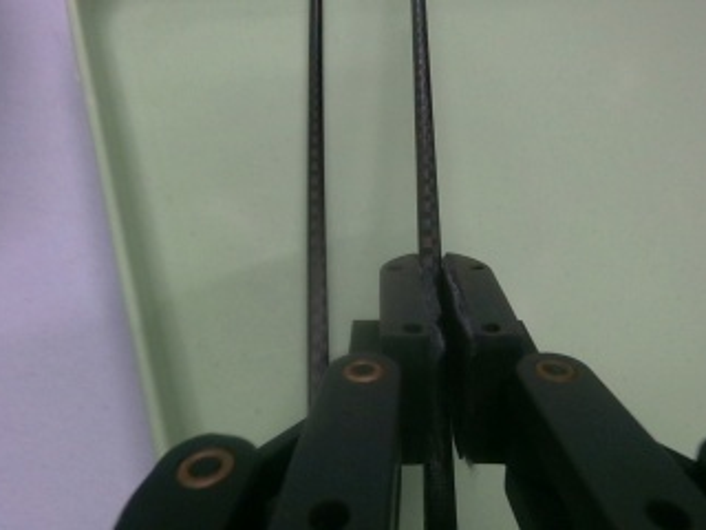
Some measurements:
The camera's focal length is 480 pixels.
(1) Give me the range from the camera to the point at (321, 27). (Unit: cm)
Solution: 17.3 centimetres.
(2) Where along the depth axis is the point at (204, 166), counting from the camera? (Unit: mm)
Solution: 141 millimetres.
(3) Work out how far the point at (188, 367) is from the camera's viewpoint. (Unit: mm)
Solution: 118 millimetres.
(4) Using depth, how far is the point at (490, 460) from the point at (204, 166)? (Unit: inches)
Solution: 4.3 inches.
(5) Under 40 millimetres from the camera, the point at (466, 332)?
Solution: No.
